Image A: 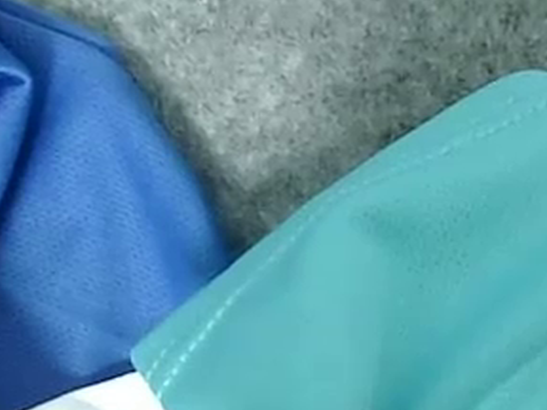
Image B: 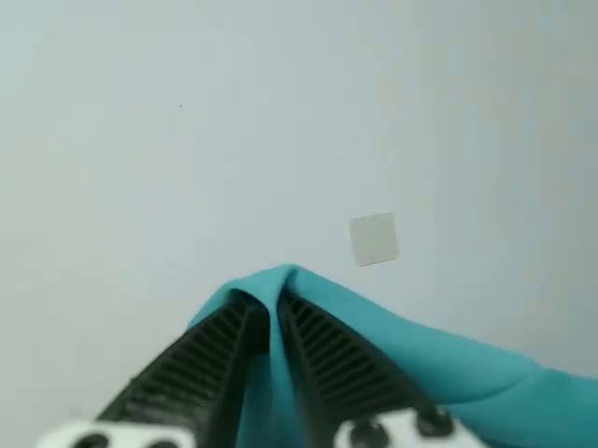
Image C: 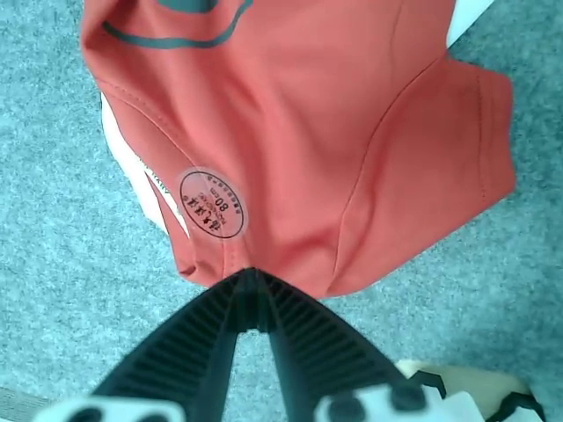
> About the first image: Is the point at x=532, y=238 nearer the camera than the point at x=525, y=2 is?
yes
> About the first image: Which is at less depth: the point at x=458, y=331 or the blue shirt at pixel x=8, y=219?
In the comparison between the point at x=458, y=331 and the blue shirt at pixel x=8, y=219, the closer to the camera is the point at x=458, y=331.
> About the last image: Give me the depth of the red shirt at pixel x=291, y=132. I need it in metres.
Measured from the camera, the red shirt at pixel x=291, y=132 is 0.182 m away.
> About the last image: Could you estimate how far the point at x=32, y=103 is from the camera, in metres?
The depth at the point at x=32, y=103 is 0.234 m.
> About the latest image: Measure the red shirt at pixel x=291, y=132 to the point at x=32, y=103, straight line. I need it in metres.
As the crow flies, the red shirt at pixel x=291, y=132 to the point at x=32, y=103 is 0.161 m.
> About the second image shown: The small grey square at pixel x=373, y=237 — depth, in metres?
From where the picture was taken, the small grey square at pixel x=373, y=237 is about 0.465 m away.
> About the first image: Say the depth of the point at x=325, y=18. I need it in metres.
From the lens, the point at x=325, y=18 is about 0.181 m away.
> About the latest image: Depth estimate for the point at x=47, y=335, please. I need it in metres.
From where the picture was taken, the point at x=47, y=335 is about 0.266 m away.
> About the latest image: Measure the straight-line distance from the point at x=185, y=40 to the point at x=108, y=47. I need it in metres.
The distance separating the point at x=185, y=40 and the point at x=108, y=47 is roughly 0.033 m.
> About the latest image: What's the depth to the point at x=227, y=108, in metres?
In camera coordinates, the point at x=227, y=108 has a depth of 0.177 m.
